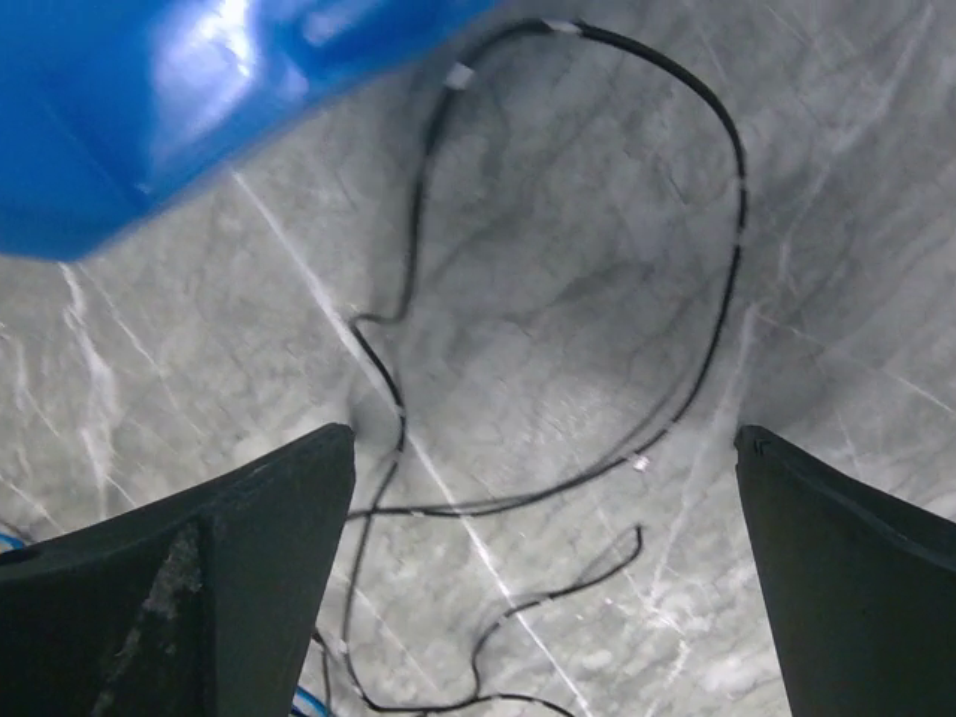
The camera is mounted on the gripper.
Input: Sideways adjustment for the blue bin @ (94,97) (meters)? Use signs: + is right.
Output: -0.043
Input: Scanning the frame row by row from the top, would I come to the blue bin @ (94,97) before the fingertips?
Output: yes
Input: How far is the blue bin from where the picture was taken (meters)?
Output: 0.067
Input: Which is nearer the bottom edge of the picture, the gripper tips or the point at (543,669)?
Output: the point at (543,669)
